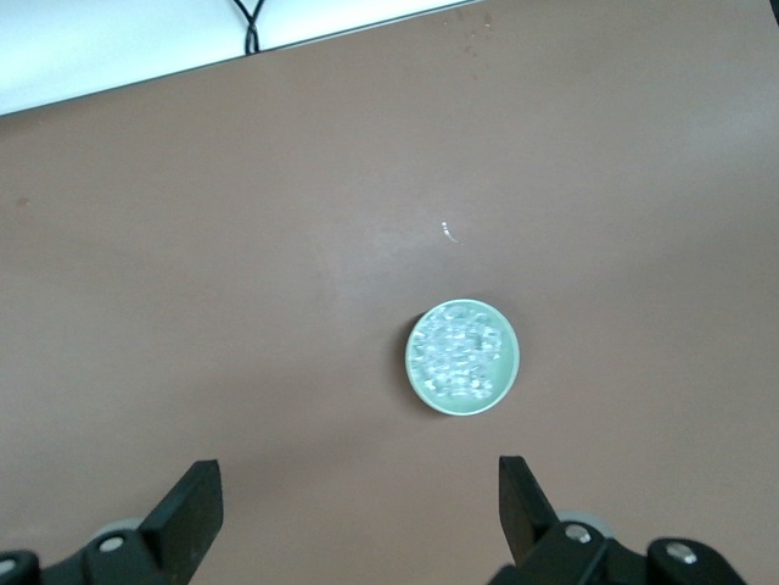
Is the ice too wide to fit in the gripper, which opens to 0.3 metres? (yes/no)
no

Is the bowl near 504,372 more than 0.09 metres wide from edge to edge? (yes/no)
yes

